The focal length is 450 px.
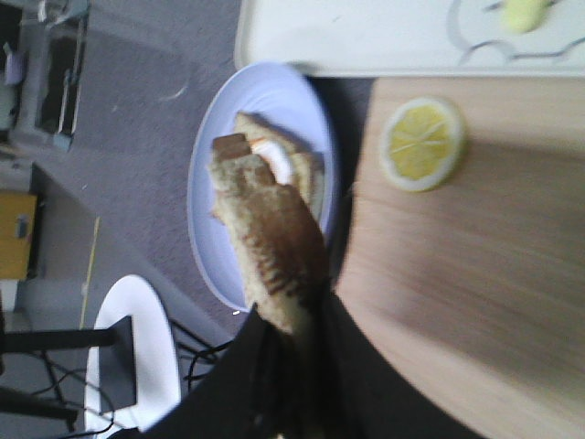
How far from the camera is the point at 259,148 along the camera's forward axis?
0.39m

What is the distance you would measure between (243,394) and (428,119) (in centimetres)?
23.5

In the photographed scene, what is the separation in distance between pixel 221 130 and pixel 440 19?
0.25 meters

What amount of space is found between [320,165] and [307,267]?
0.862 feet

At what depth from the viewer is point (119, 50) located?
0.82 meters

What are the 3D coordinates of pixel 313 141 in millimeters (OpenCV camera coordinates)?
(20, -56, 371)

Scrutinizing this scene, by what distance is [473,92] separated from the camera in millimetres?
255

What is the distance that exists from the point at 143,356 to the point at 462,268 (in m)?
0.80

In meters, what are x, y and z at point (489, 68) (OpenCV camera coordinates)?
(0.113, -0.079, 0.256)

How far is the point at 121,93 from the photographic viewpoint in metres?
0.80

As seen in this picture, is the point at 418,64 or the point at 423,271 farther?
the point at 418,64

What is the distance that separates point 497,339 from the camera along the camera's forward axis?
231mm

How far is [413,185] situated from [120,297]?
91.3cm

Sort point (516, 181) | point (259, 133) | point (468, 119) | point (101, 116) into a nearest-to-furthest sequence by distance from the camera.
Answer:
1. point (516, 181)
2. point (468, 119)
3. point (259, 133)
4. point (101, 116)

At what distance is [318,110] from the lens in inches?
13.23

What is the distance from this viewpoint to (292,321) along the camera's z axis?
9.6 centimetres

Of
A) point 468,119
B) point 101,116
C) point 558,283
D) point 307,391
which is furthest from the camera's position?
point 101,116

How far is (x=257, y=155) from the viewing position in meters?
0.12

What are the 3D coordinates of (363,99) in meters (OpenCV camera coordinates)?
(0.056, -0.083, 0.342)

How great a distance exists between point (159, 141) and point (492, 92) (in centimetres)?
49.6

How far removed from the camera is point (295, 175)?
0.36 metres

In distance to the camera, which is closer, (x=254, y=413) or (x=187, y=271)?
(x=254, y=413)

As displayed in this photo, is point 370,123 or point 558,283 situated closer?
point 558,283
